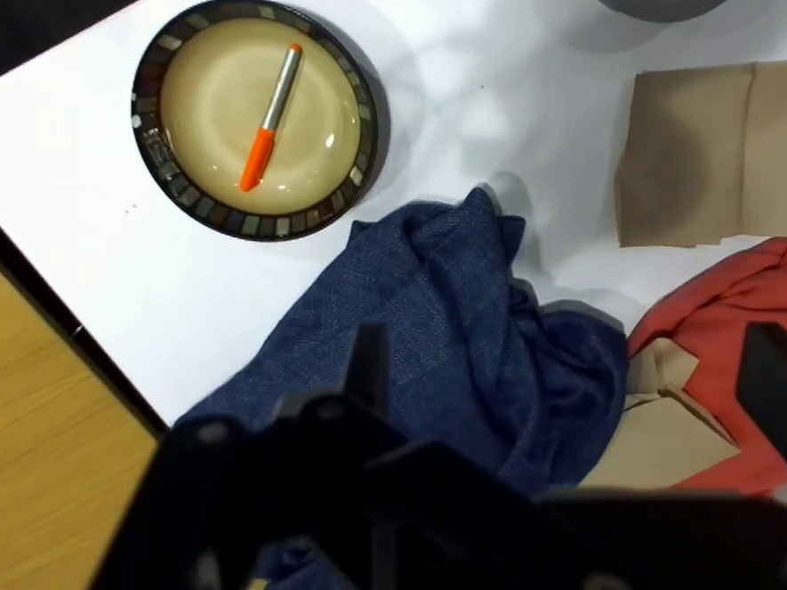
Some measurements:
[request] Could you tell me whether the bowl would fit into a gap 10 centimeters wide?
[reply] No.
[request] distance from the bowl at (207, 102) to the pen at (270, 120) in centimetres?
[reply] 5.5 centimeters.
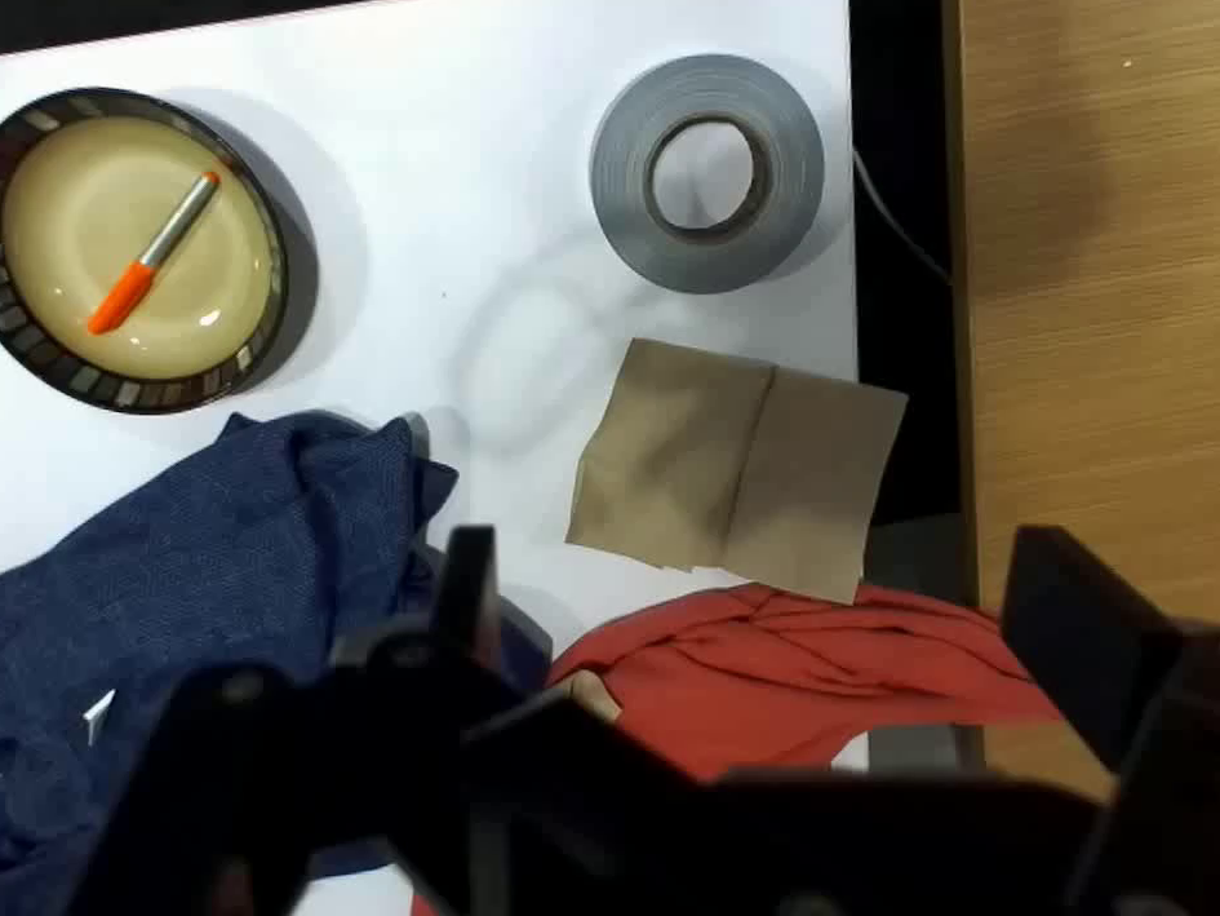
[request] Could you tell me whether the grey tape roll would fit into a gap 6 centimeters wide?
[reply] No.
